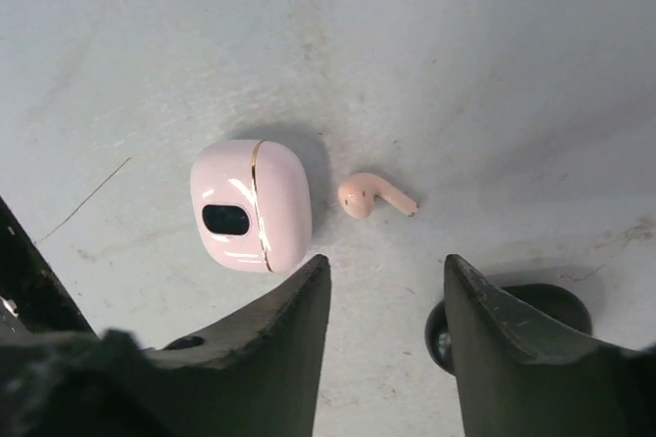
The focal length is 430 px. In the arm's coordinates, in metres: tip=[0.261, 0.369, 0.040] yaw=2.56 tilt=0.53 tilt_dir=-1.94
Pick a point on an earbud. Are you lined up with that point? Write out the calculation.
Earbud: at (364, 185)
Spot straight below the gripper: (394, 229)
Offset right in the picture ≈ -0.011 m
Offset up in the picture ≈ 0.020 m
Picture right, in the arm's axes = (cos(yaw), sin(yaw)) = (cos(2.56), sin(2.56)) = (-0.836, 0.549)
Picture up, in the arm's axes = (-sin(yaw), cos(yaw)) = (-0.549, -0.836)
Move = offset right × picture right + offset up × picture up = -0.011 × (-0.836, 0.549) + 0.020 × (-0.549, -0.836) = (-0.002, -0.023) m
Target = tip + move = (0.261, 0.369) + (-0.002, -0.023) = (0.259, 0.346) m
Length of the move = √((-0.002)² + (-0.023)²) = 0.023 m
Lined up (within 0.02 m)? 0.023 ≥ 0.02, so no
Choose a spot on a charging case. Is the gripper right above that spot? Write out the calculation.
Charging case: at (249, 181)
Spot straight below the gripper: (394, 229)
Offset right in the picture ≈ -0.049 m
Offset up in the picture ≈ 0.027 m
Picture right, in the arm's axes = (cos(yaw), sin(yaw)) = (cos(2.56), sin(2.56)) = (-0.836, 0.549)
Picture up, in the arm's axes = (-sin(yaw), cos(yaw)) = (-0.549, -0.836)
Move = offset right × picture right + offset up × picture up = -0.049 × (-0.836, 0.549) + 0.027 × (-0.549, -0.836) = (0.026, -0.049) m
Target = tip + move = (0.261, 0.369) + (0.026, -0.049) = (0.287, 0.320) m
Length of the move = √(0.026² + (-0.049)²) = 0.055 m
Lined up (within 0.02 m)? 0.055 ≥ 0.02, so no
